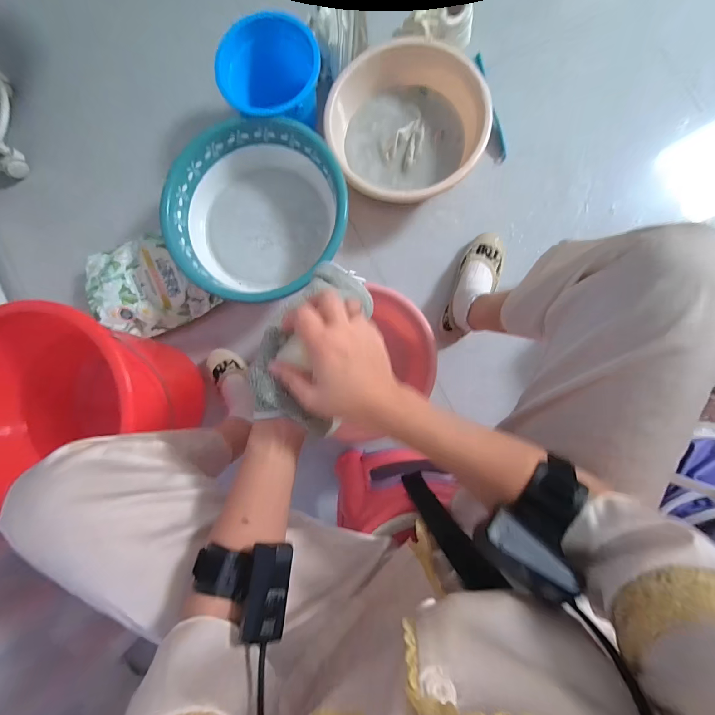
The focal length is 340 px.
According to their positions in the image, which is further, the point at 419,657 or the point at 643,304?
the point at 643,304

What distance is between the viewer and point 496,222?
769mm

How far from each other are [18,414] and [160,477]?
45.1cm

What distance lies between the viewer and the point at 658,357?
0.954 feet

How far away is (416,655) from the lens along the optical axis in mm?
193

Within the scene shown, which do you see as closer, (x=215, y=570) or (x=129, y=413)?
(x=215, y=570)

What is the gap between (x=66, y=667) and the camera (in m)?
0.60

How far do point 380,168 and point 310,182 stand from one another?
0.551 ft

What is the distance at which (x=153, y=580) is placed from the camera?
316 mm

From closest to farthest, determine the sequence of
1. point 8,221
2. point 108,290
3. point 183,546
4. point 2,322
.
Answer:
1. point 183,546
2. point 2,322
3. point 108,290
4. point 8,221

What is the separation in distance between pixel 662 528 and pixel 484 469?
11.0 cm

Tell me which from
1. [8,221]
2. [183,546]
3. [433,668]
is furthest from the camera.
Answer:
[8,221]

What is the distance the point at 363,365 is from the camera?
0.976 ft

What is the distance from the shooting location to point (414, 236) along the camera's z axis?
0.79 m

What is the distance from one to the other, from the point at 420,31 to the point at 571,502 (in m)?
0.90

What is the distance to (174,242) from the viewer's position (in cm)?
67.9

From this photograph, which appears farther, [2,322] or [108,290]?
[108,290]

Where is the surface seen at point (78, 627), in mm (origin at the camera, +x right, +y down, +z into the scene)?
(-520, 503, 632)

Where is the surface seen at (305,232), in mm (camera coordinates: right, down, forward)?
(-114, -273, 741)

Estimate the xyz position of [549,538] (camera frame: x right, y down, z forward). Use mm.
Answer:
(136, 128, 241)

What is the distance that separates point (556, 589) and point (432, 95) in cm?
89.0

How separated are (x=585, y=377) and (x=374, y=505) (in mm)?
338

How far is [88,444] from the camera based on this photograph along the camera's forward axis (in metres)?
0.37
